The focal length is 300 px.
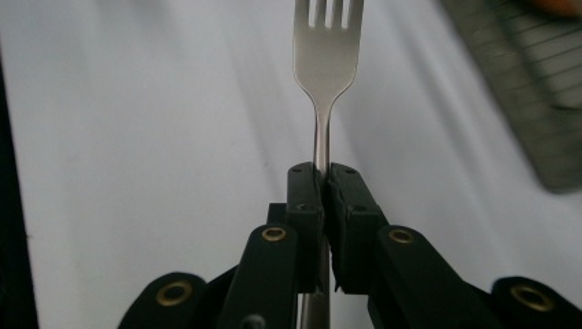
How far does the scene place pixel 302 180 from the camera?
9.1 centimetres

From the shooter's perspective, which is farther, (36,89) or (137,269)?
(36,89)

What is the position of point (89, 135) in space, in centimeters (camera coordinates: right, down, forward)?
(-11.4, -1.7, 16.9)

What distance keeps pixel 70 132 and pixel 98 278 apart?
8.4cm

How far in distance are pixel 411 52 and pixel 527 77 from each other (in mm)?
60

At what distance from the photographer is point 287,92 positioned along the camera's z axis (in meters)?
0.172

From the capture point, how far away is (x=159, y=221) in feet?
0.509

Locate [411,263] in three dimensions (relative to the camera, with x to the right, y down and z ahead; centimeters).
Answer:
(2.3, 1.9, 5.8)

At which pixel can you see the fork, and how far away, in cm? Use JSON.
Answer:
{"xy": [327, 65], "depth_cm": 11.8}

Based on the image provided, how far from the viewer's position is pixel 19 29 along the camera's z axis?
189 mm

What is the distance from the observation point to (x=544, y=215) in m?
0.151

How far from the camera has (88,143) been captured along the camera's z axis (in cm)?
16.8

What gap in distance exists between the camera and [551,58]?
0.174 m

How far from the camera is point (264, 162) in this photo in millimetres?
162

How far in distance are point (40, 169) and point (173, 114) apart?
3.11 inches

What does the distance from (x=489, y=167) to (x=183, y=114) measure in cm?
17.0

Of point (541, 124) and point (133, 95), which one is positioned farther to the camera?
point (133, 95)

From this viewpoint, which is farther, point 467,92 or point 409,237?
point 467,92
